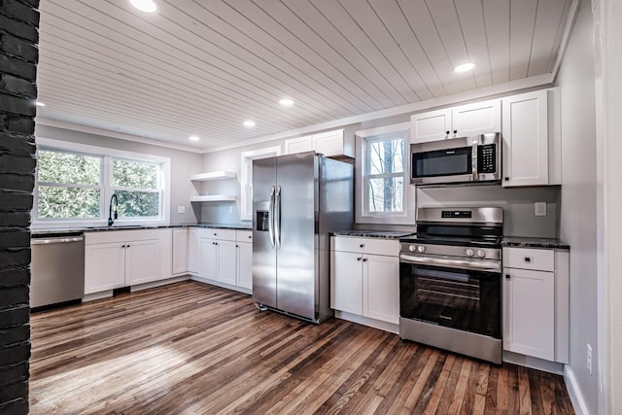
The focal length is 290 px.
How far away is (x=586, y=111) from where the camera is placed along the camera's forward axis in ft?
5.18

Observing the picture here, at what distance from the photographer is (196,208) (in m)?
5.57

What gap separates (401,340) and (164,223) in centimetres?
422

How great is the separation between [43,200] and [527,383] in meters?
5.50

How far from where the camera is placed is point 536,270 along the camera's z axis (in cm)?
212

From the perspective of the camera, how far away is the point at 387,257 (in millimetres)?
2861

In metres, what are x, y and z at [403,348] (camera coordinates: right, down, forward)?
(0.81, 1.23, 2.55)

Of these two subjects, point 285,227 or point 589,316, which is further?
point 285,227

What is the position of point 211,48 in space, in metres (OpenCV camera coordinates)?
(-0.74, -1.18, 2.16)

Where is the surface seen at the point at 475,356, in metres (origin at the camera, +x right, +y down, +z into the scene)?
(1.31, 1.18, 2.31)

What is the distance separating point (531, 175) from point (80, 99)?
14.6 ft

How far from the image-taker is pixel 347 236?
314 cm

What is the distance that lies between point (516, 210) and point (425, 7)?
1949mm

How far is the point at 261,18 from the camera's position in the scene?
6.02ft

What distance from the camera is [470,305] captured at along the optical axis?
234cm

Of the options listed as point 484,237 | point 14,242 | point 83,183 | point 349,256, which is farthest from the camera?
point 83,183

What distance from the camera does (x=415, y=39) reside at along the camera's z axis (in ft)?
6.75

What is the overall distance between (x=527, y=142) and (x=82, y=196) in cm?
541

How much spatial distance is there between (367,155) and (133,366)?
3151 mm

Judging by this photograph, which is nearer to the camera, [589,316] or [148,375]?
[589,316]

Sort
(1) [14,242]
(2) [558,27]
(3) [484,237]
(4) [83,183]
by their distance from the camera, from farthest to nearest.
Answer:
1. (4) [83,183]
2. (3) [484,237]
3. (2) [558,27]
4. (1) [14,242]

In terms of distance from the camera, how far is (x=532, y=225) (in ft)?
8.53

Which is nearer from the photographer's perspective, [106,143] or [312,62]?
[312,62]
